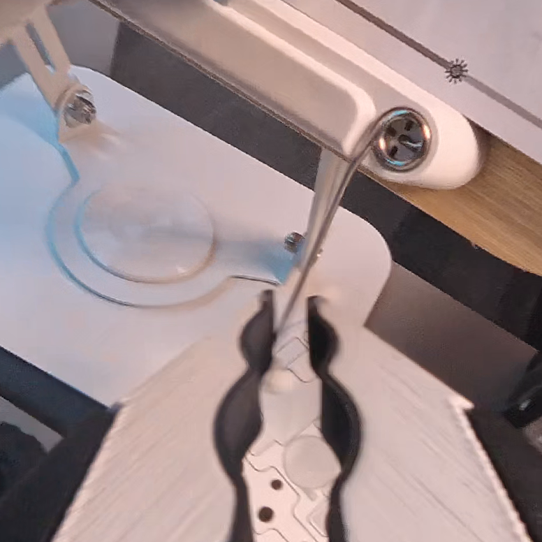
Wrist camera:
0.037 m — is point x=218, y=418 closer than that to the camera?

no

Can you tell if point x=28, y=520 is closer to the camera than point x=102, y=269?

yes

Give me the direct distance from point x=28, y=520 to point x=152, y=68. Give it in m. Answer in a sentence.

Point x=28, y=520 and point x=152, y=68 sit about 0.337 m from each other.

